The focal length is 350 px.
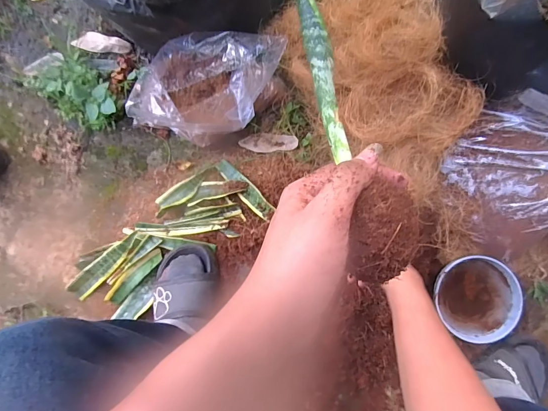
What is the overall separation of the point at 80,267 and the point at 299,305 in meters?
0.697

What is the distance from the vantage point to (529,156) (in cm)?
52.5

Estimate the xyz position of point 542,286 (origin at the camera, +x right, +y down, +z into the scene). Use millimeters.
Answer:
(511, 153, 637)

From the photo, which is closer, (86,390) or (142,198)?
(86,390)

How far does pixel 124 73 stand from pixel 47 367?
66.8cm

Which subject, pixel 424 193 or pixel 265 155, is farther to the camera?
pixel 265 155

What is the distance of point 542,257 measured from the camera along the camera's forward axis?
642 mm

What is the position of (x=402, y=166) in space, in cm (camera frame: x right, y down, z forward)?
(21.3, -6.6, 56.6)

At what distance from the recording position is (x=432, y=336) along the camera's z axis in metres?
0.382

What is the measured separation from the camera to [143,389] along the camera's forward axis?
19.6cm

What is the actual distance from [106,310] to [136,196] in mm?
232

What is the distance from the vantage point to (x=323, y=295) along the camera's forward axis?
0.645 ft

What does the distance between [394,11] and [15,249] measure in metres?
0.855

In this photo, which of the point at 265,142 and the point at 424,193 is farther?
the point at 265,142

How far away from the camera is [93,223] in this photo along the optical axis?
2.495 ft

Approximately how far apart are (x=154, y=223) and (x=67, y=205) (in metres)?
0.191

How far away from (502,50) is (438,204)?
0.267 meters

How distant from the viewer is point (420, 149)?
54.7 cm

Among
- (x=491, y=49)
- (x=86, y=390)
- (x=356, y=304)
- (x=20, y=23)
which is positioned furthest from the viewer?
(x=20, y=23)

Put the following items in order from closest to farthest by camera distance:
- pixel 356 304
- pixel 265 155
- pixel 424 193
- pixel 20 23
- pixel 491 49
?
pixel 491 49 → pixel 424 193 → pixel 356 304 → pixel 265 155 → pixel 20 23

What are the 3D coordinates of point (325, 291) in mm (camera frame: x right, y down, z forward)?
(29, 47, 196)

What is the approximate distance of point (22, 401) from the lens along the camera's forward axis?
0.241 metres

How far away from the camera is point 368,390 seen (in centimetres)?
67.2
